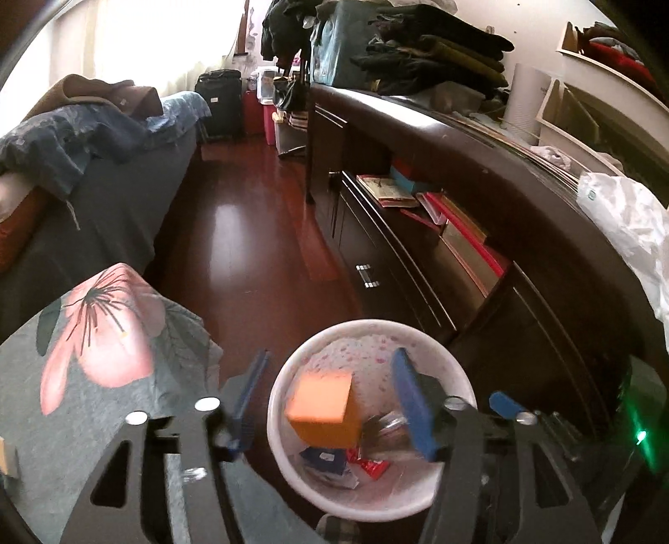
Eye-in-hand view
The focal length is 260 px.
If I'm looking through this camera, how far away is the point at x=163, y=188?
Its depth is about 837 millimetres.
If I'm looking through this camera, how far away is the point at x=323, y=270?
Its depth is about 1001 millimetres.
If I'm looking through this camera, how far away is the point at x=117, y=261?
Its depth is about 488 millimetres.
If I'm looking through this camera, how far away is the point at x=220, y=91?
Its depth is about 1665 millimetres.
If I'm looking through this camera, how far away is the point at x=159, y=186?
Its depth is about 792 millimetres.
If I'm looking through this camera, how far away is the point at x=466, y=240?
Its depth is about 483 millimetres.
